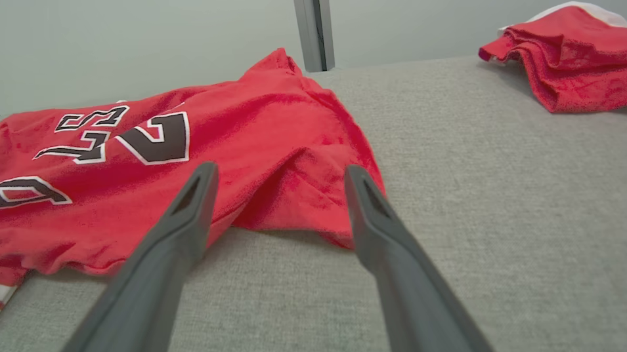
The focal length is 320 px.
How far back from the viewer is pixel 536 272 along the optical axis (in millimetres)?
154

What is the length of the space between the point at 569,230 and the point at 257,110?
0.212 meters

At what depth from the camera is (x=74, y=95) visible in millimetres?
767

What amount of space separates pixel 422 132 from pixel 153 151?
0.194 m

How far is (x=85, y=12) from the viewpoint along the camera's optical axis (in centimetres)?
61.7

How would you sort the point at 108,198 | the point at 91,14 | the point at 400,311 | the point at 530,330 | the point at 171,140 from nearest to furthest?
the point at 400,311 < the point at 530,330 < the point at 108,198 < the point at 171,140 < the point at 91,14

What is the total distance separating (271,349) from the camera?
14.2 cm

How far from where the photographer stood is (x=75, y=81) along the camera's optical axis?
736 millimetres

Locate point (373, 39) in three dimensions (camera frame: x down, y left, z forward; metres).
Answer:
(-0.263, -0.113, 0.611)

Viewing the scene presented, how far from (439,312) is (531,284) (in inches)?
4.45

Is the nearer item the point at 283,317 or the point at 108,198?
the point at 283,317

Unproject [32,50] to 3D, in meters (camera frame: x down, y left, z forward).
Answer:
(-0.307, 0.687, 0.688)

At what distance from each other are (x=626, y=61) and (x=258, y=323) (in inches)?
11.49

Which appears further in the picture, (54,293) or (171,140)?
(171,140)

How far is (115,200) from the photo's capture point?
20.1cm

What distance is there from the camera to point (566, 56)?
0.764 feet

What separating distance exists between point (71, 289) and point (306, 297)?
0.138m

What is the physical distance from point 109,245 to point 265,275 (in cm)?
9.5

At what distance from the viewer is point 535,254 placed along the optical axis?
0.527 feet

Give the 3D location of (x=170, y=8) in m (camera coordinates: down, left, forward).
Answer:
(-0.339, 0.289, 0.599)

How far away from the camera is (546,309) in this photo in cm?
14.3

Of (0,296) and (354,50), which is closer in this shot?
(0,296)

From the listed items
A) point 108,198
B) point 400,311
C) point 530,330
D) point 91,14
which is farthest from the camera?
point 91,14
